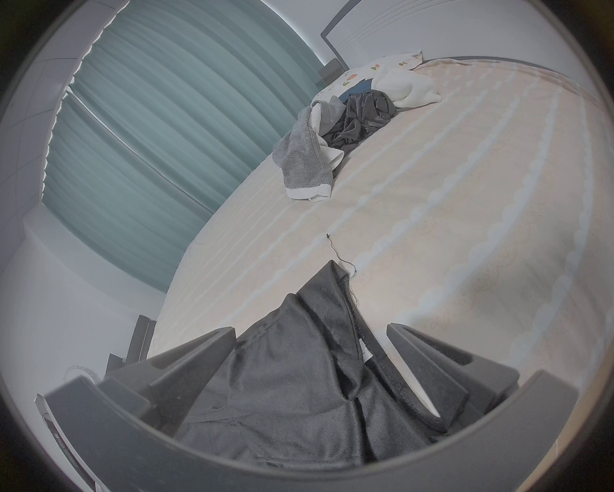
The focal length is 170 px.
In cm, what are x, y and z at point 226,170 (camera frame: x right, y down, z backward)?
(-74.2, -70.0, -136.4)

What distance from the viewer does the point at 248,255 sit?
366 millimetres

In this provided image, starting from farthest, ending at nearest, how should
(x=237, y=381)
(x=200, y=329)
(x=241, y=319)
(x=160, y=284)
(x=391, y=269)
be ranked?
(x=160, y=284)
(x=200, y=329)
(x=241, y=319)
(x=237, y=381)
(x=391, y=269)

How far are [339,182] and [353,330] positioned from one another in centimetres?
24.7

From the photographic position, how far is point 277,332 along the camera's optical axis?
0.19 meters

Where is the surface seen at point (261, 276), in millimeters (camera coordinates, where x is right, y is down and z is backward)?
(-82, 55, -288)

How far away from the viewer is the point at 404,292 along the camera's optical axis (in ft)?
0.43

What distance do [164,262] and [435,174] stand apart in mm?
2548

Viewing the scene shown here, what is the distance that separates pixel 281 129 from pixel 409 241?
1577 millimetres

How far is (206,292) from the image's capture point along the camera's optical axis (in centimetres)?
43.0

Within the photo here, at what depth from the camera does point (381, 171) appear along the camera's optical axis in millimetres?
235

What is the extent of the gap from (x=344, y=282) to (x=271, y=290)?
124 millimetres

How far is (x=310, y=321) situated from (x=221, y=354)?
108 millimetres

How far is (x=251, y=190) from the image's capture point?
748 mm

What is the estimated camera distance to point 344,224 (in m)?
0.23

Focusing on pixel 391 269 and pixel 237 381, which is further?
pixel 237 381

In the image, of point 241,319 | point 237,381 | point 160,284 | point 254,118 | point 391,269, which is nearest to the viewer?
point 391,269

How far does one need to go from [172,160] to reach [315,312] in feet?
5.91

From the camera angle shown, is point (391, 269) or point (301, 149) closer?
point (391, 269)

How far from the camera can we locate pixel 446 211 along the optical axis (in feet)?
0.46

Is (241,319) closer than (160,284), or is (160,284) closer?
(241,319)

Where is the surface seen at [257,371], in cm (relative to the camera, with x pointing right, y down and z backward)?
(-6.2, 15.9, -17.5)

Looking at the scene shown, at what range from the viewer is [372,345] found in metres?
0.12
